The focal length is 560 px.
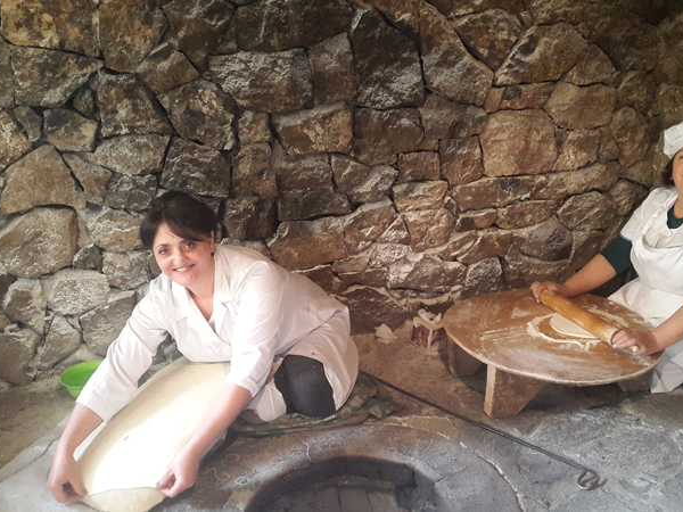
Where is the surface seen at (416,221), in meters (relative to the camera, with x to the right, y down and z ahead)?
(0.39, -0.18, 2.90)

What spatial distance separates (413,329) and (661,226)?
1.34 metres

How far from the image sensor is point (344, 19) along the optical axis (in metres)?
2.47

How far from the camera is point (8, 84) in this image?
239cm

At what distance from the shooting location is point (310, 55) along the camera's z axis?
8.22 feet

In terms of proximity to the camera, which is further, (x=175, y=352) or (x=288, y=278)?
(x=175, y=352)

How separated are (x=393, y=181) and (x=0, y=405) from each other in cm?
215

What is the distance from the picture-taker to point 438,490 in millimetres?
2008

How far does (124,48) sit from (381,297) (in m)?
1.69

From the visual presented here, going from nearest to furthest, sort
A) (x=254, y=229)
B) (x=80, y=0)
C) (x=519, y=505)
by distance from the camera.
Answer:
(x=519, y=505) → (x=80, y=0) → (x=254, y=229)

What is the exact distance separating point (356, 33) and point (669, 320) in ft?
6.05

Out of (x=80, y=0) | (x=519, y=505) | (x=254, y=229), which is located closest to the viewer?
(x=519, y=505)

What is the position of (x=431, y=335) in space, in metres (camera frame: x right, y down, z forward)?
(0.48, 0.42, 2.92)

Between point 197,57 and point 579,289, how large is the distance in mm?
2130

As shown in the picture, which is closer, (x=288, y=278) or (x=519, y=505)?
(x=519, y=505)

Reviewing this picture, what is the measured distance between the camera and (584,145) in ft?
9.44

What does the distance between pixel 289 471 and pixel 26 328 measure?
1555mm

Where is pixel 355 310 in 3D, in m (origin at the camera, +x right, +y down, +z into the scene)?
(0.08, 0.30, 3.05)

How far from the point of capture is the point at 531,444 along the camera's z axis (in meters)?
2.24

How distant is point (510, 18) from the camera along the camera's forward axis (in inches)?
102

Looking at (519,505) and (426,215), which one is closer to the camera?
(519,505)

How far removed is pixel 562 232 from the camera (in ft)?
10.00

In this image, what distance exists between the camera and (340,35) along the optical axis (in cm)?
250
